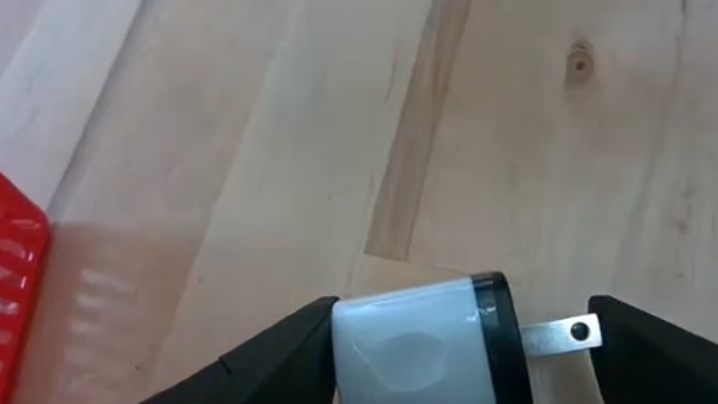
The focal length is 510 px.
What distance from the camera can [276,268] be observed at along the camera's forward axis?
0.14m

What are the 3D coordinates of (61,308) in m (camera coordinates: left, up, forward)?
(0.078, -0.028, 0.143)

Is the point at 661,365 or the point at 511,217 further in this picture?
the point at 511,217

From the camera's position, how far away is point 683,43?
14.0cm

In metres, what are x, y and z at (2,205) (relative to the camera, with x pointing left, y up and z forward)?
(0.086, -0.001, 0.136)

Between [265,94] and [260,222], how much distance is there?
41mm

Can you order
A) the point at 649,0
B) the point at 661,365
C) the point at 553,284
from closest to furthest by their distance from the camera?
the point at 661,365
the point at 553,284
the point at 649,0

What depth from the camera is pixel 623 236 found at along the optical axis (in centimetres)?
12.1

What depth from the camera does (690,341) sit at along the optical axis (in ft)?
0.24

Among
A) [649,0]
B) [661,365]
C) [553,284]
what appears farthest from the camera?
[649,0]

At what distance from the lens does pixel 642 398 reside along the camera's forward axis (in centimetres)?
7.8

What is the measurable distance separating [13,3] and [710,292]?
234 millimetres

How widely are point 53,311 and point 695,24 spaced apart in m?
0.20

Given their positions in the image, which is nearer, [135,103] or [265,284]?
[265,284]

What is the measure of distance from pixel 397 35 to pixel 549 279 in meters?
0.09

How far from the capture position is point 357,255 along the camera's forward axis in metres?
0.13

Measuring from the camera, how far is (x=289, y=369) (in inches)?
2.98

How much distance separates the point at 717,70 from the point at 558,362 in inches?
3.72

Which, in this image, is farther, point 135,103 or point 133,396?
point 135,103

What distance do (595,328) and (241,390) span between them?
67 mm

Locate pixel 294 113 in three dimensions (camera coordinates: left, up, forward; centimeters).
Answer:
(1.8, 2.6, 15.4)

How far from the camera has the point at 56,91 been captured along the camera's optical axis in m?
0.17

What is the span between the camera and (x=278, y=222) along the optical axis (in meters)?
0.14
